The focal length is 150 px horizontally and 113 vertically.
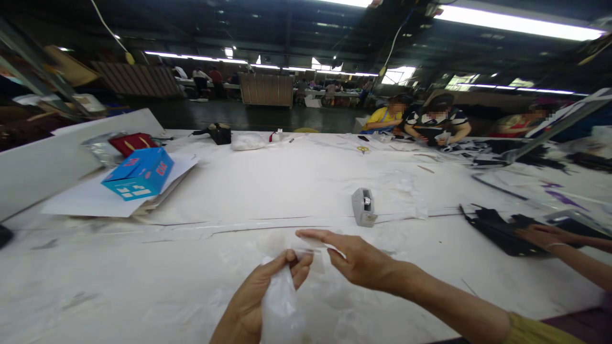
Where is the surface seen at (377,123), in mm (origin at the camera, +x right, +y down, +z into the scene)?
(872, -653, 1697)

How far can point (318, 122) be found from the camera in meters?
5.054

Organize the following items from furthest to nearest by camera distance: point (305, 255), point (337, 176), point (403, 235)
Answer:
point (337, 176) → point (403, 235) → point (305, 255)

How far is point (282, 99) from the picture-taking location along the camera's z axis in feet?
16.846

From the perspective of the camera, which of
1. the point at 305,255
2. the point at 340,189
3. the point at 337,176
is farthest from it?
the point at 337,176

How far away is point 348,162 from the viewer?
1098 mm

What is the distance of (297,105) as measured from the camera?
592.4cm

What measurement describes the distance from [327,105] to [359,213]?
7800 millimetres

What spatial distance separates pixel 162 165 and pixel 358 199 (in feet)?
3.186

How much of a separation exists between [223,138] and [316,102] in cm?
584.9

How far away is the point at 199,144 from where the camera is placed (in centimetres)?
124.5

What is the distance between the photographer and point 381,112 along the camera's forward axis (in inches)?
66.34

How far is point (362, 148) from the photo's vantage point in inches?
53.69

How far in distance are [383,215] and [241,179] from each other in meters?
0.779

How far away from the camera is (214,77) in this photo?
5.541 m

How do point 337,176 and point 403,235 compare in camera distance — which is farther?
point 337,176

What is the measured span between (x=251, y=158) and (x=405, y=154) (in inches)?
52.40

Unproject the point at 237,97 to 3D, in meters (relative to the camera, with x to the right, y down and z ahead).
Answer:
(-3.140, -4.437, 7.192)

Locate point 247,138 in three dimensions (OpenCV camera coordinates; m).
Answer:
(-0.421, -0.278, 1.130)

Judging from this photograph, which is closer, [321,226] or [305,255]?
[305,255]

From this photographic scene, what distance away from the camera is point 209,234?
57.3 centimetres

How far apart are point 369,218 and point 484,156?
5.194ft

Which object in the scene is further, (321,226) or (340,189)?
(340,189)
